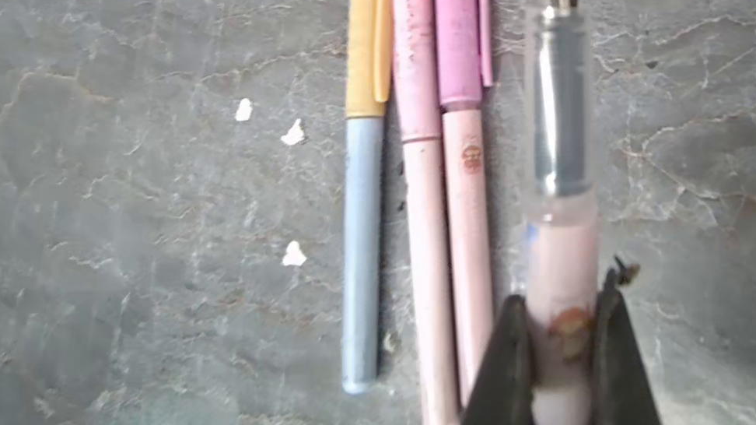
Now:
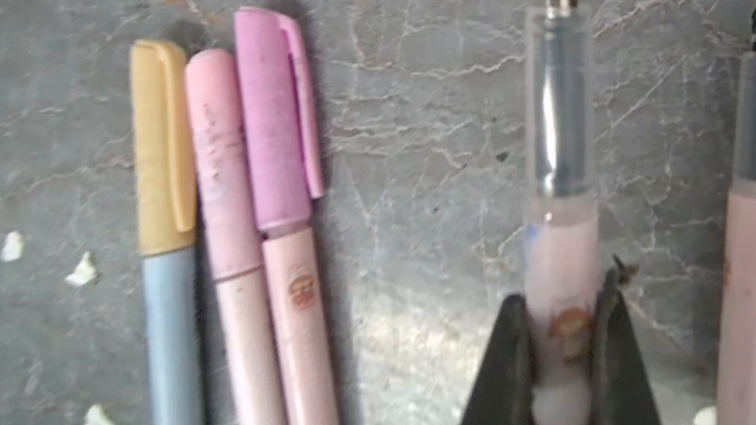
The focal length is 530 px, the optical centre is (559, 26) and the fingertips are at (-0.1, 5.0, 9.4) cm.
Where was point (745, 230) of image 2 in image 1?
out of view
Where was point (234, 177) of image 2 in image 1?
[424, 60]
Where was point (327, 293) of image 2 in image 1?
[489, 169]
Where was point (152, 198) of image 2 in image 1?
[359, 72]
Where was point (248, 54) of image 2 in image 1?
out of view
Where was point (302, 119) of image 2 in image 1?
[481, 19]
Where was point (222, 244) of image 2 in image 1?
[411, 112]
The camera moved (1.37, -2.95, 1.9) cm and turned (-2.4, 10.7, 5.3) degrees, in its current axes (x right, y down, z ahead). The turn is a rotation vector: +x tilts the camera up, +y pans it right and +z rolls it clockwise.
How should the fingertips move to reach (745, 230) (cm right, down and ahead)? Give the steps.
Match in image 1: out of view, so can't triangulate
Depth by eye ≈ 11.7 cm
Right of the camera ≈ 4.1 cm
Down from the camera ≈ 4.2 cm
From the fingertips = (right, down, depth) - fingertips = (4.1, 4.2, 11.7) - (-0.1, 5.0, 9.4) = (4.2, -0.8, 2.3) cm
Would the fingertips close on that exact spot? no
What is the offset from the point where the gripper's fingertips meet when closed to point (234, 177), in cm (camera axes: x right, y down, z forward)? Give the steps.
Match in image 1: (424, 60)
Lens distortion: small
With the camera's turn undone = (424, 60) rotated by (2.4, -10.7, -5.3) degrees = (316, 57)
Disparity in y = 57 - 177 = -120 px
Pixels from centre = 57 - 26 = 31 px
Depth = (focal length * move down - pixels from centre * move ahead) / disparity = (530 * (-2.95) - 31 * 1.9) / (-120) = (-1563.5 - 58.9) / (-120) = -1622.4 / (-120) = 13.5 cm
Right of the camera ≈ -8.3 cm
Down from the camera ≈ 3.6 cm
From the fingertips = (right, down, depth) - fingertips = (-8.3, 3.6, 13.5) - (-0.1, 5.0, 9.4) = (-8.2, -1.4, 4.1) cm
Would the fingertips close on that exact spot? no
